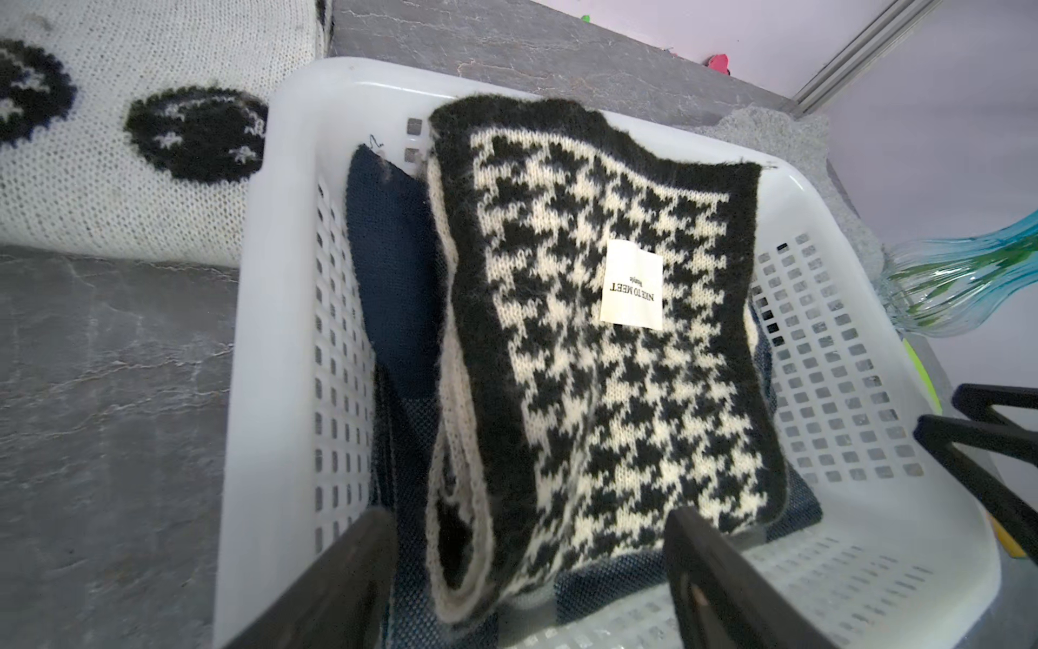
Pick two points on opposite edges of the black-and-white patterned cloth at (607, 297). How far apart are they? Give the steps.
Actual size ≈ 21.0 cm
Edge pixels: (606, 557), (608, 124)
Size in the image = sqrt((608 - 606)^2 + (557 - 124)^2) = 433 px
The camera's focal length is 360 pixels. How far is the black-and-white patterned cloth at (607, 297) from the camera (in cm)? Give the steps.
Distance = focal length * actual size / size in the image = 360 * 21.0 / 433 = 17.5 cm
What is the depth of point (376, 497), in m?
0.159
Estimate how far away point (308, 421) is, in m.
0.099
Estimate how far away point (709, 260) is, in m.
0.236
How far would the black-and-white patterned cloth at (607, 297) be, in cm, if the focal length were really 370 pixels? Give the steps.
Distance = focal length * actual size / size in the image = 370 * 21.0 / 433 = 17.9 cm
